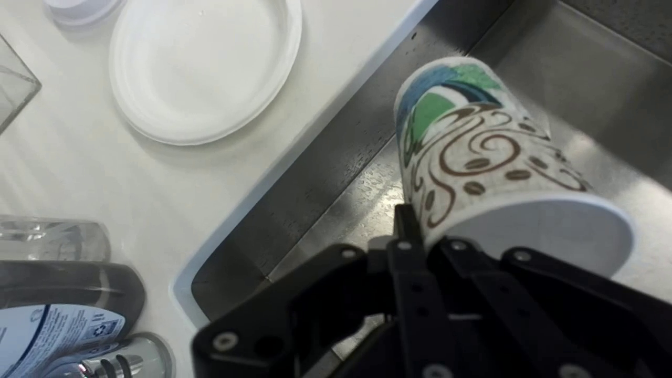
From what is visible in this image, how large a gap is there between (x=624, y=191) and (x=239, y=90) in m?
0.35

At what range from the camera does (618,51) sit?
0.38m

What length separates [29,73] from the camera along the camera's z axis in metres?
0.32

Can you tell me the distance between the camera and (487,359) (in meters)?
0.08

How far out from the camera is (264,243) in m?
0.34

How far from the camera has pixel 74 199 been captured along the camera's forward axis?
0.942ft

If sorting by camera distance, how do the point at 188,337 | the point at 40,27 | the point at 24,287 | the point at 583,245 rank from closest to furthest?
the point at 583,245 < the point at 24,287 < the point at 188,337 < the point at 40,27

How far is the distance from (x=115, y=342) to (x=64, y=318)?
42mm

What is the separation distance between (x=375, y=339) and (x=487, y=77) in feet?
0.47

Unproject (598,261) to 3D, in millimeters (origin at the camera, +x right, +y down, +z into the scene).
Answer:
(101, 28, 151)

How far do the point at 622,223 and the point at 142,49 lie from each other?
1.027ft

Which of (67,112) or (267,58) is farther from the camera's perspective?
(67,112)

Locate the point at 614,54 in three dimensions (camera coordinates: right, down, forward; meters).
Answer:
(0.271, -0.133, 0.379)

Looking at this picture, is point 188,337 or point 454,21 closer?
point 188,337

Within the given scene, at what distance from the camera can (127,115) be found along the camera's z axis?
0.27m

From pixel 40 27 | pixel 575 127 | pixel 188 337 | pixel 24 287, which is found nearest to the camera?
pixel 24 287

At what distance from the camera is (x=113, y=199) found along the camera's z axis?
0.28 m

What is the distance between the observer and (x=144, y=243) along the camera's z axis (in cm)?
26.6

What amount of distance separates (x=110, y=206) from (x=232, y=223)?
94 mm

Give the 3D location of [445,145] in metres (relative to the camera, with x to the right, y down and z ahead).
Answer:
(0.041, -0.017, 0.149)

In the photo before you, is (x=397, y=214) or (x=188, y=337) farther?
(x=188, y=337)

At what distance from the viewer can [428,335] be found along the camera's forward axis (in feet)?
0.26

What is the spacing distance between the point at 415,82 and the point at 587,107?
0.27 meters
